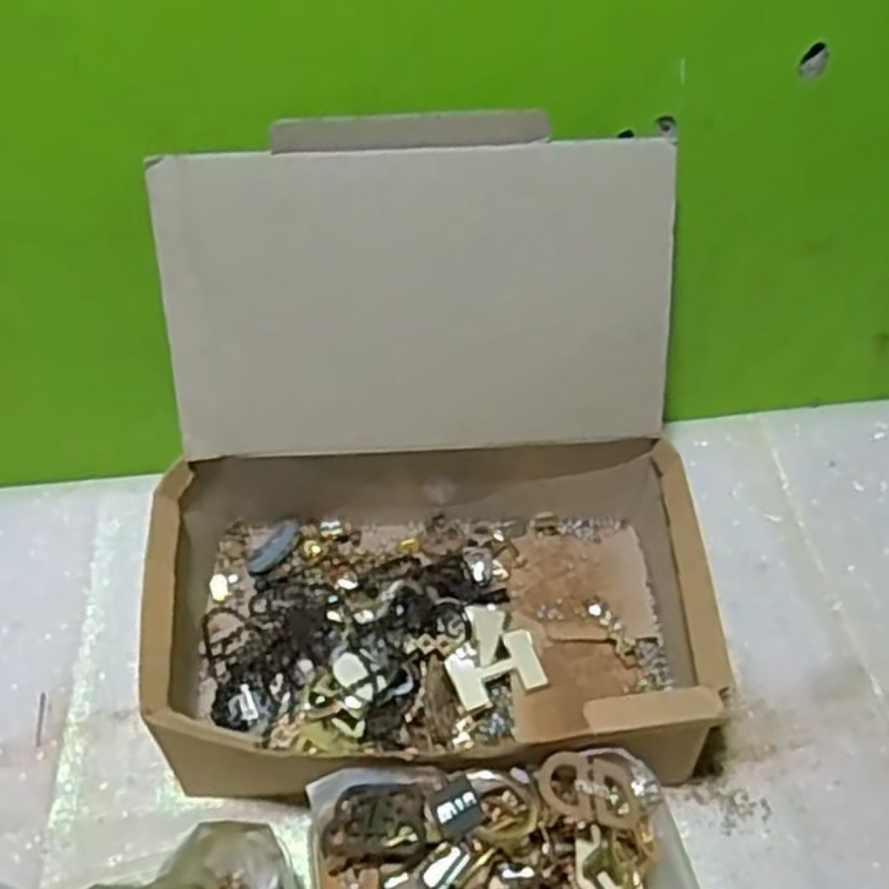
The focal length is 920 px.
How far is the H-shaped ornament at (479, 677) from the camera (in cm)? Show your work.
Opposite edges: (454, 687), (537, 654)
Real size ≈ 5.8 cm
Size in pixels = √((537 - 454)² + (687 - 654)²) = 89 px
Depth = focal length × real size / size in pixels = 920 × 5.8 / 89 = 60.0 cm
